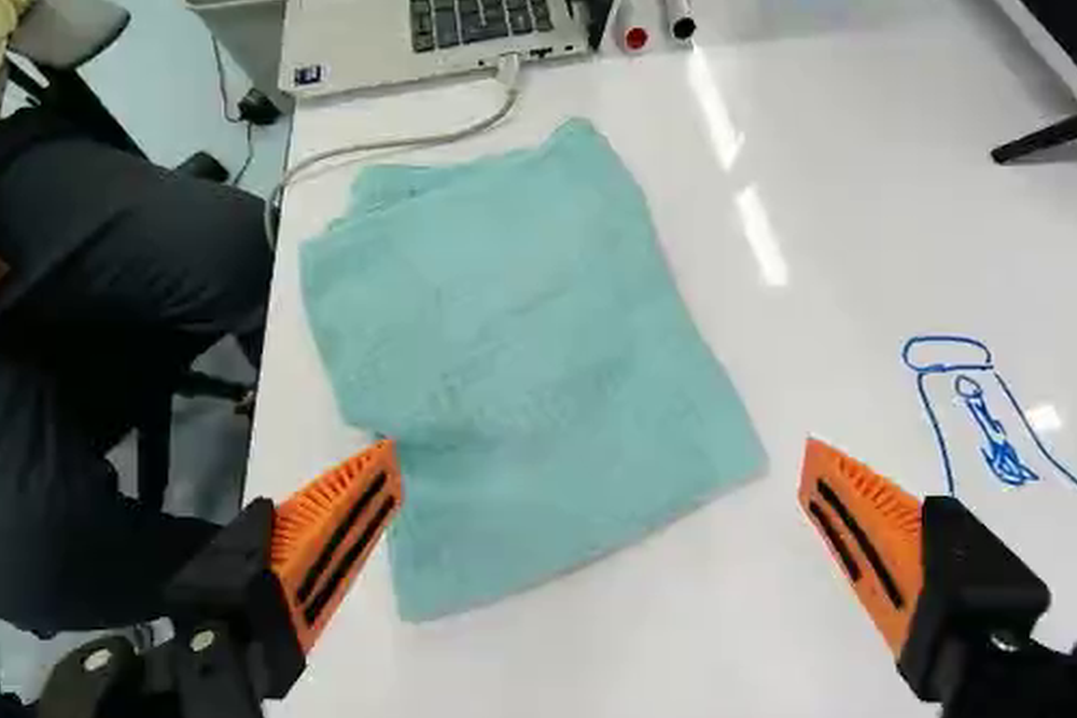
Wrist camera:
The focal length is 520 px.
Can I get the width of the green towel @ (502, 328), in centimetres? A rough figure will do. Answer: about 17 cm
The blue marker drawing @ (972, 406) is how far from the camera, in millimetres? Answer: about 250 mm
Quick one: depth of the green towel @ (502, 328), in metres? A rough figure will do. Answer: about 0.25 m
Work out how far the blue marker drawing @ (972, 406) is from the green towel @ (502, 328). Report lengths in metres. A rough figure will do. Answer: about 0.23 m
